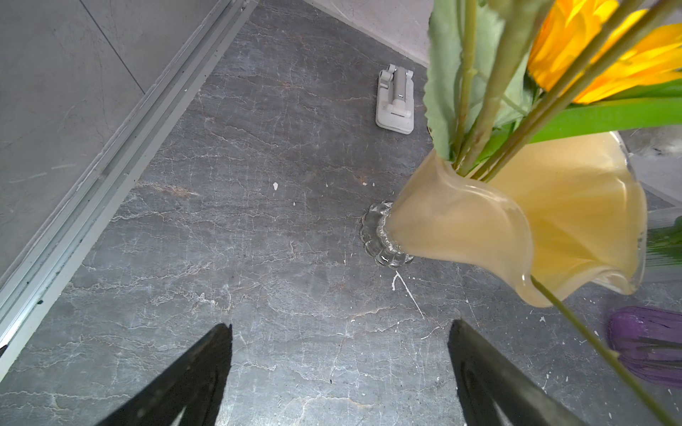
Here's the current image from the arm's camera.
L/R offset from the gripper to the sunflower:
Right by 96 mm
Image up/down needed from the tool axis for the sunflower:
Up
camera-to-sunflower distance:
97 mm
